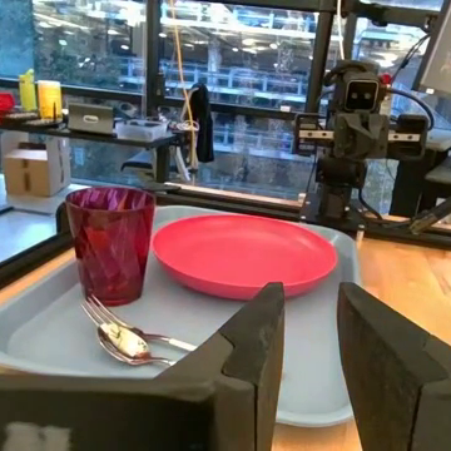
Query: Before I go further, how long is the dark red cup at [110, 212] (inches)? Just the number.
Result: 5.2
